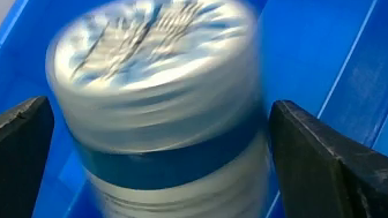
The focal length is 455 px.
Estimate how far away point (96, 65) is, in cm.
12.2
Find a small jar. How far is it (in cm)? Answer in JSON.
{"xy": [159, 147], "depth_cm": 11.7}
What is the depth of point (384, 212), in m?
0.071
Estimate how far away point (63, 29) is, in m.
0.257
